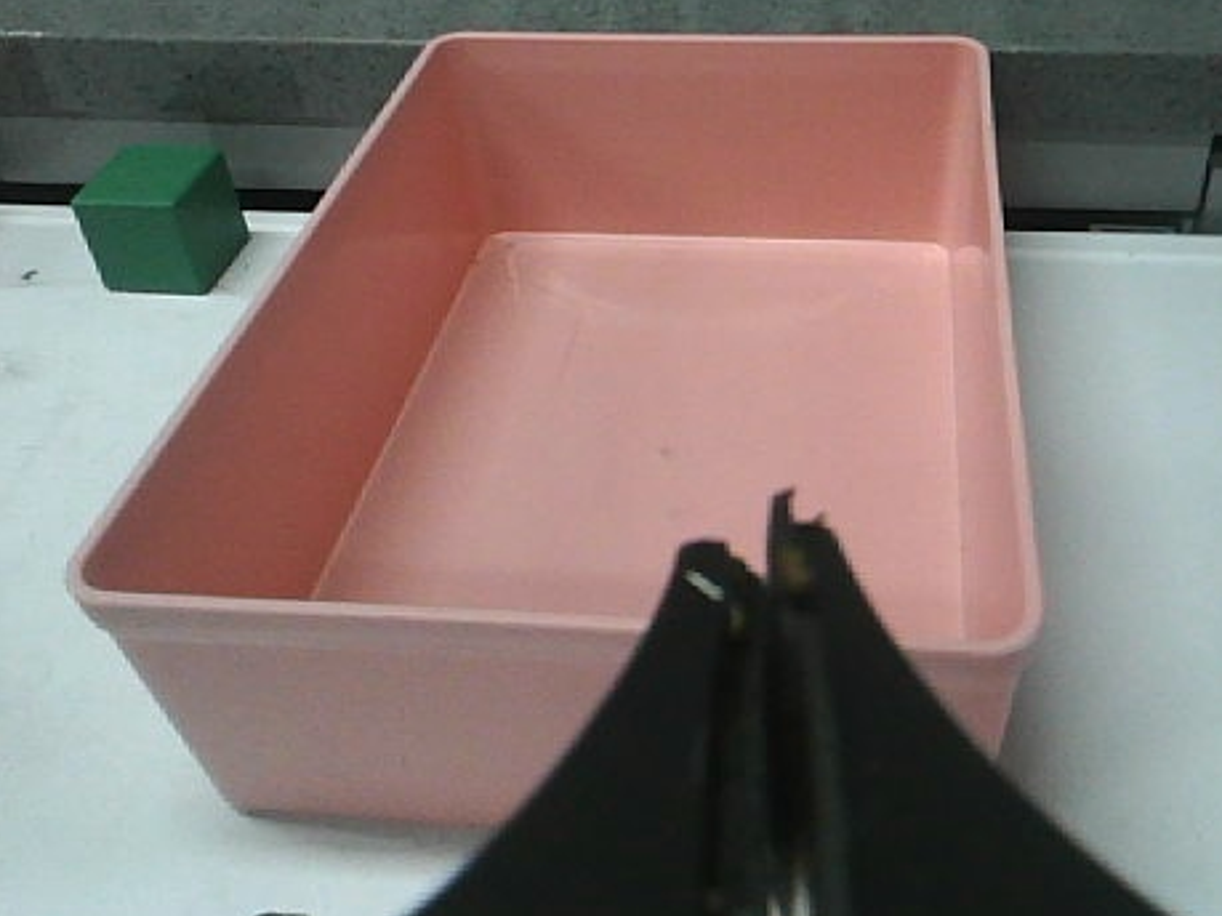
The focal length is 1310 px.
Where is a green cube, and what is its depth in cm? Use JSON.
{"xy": [155, 214], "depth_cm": 57.3}
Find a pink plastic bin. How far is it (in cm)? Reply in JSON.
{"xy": [618, 288], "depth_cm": 58.1}
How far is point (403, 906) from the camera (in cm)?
36.3
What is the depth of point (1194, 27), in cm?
57.5
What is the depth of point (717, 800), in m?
0.076
